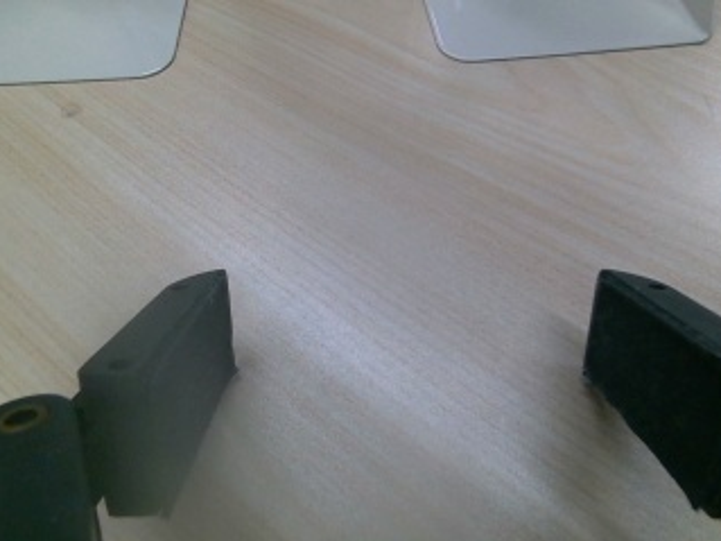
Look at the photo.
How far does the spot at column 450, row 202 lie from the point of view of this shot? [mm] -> 125 mm
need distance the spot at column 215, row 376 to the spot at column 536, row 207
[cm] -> 8.6 cm
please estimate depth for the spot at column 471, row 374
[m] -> 0.103 m
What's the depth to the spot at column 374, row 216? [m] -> 0.123 m
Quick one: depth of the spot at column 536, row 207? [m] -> 0.124 m
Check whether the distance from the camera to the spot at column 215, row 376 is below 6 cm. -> no
